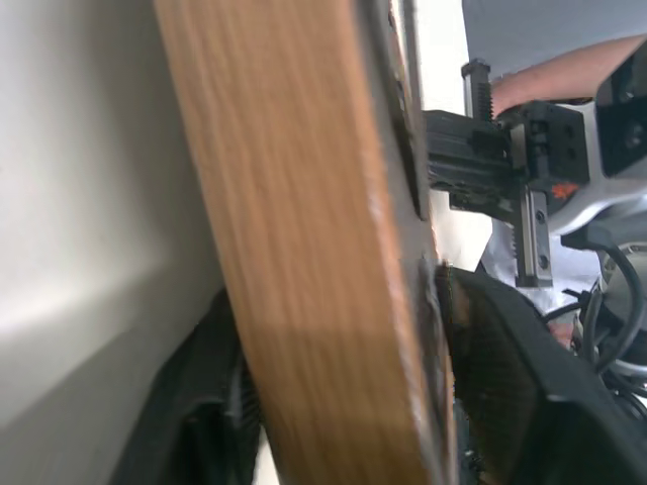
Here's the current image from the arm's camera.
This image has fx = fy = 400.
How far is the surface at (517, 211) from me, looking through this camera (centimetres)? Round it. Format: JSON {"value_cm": 17}
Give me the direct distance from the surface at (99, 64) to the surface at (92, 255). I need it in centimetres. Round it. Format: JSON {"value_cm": 4}
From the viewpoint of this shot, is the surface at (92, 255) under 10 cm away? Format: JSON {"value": true}
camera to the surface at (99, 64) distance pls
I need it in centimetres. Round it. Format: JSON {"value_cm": 7}
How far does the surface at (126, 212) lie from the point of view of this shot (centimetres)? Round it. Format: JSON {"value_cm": 7}
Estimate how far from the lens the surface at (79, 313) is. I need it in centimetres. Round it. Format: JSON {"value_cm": 7}
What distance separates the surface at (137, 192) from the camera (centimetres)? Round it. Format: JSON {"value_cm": 8}
